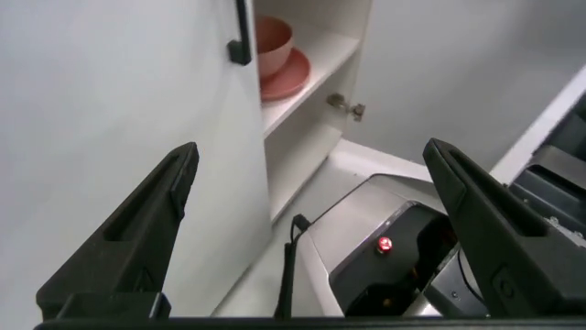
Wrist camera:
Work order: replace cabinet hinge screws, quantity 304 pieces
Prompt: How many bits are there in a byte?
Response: Eight bits

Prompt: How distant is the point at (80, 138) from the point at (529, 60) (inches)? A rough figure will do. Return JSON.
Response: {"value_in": 28}

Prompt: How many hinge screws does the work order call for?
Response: It calls for 304 pieces.

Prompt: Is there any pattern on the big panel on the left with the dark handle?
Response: No, it looks plain and smooth, with no visible pattern.

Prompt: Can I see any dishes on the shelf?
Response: Yes, there are.

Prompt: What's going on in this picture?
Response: A gripper with two dark fingers is in front of a pale cabinet holding a pinkish bowl and plate, with a shiny silver and black appliance nearby.

